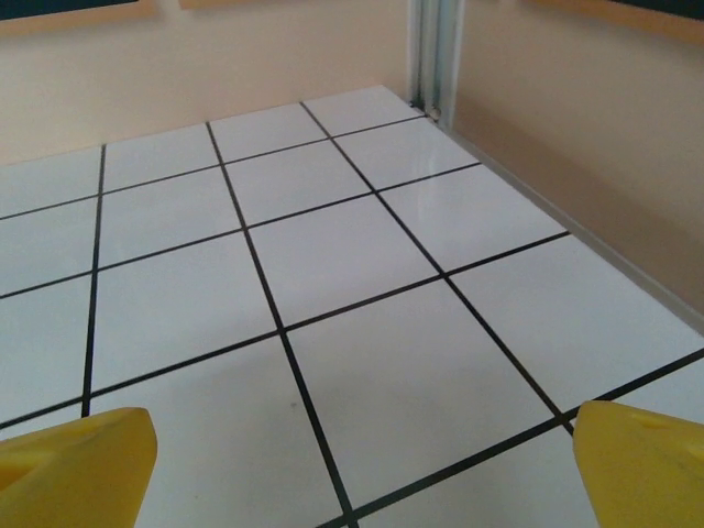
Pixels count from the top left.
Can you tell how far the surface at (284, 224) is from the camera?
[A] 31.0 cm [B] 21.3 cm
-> A
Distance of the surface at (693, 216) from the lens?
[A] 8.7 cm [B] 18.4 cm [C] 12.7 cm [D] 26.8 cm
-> D
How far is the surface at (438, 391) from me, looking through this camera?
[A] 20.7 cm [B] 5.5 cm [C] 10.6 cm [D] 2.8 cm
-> A
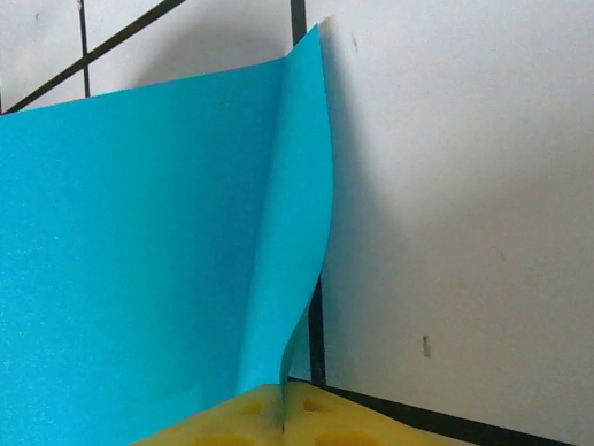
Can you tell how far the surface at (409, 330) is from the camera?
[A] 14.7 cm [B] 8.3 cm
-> B
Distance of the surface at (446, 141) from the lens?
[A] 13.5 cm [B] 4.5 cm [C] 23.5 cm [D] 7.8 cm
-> D
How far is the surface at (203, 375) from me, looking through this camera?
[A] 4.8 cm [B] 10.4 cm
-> B
